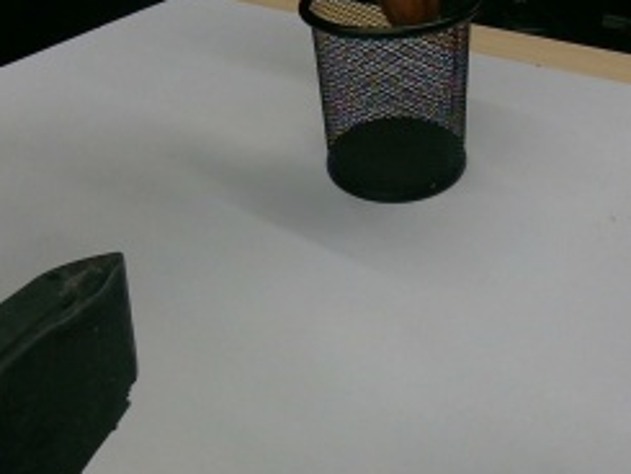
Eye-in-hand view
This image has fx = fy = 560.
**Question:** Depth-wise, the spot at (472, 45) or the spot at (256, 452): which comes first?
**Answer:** the spot at (256, 452)

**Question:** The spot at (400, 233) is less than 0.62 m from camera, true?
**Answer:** yes

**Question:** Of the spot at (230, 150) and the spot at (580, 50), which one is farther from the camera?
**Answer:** the spot at (580, 50)

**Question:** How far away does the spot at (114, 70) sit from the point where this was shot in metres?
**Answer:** about 0.479 m

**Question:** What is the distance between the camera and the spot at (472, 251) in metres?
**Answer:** about 0.270 m

